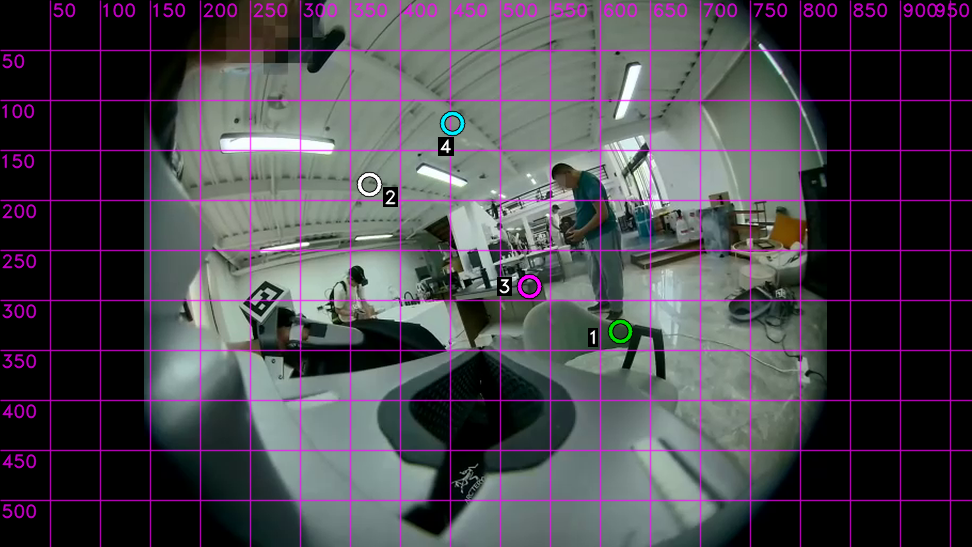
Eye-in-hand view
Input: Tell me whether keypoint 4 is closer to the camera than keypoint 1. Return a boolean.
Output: false
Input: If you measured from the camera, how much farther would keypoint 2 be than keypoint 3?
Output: About 1.2 m.
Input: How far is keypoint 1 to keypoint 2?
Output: Just about 3.6 m.
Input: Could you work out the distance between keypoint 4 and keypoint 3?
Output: My estimate is 2.2 m.
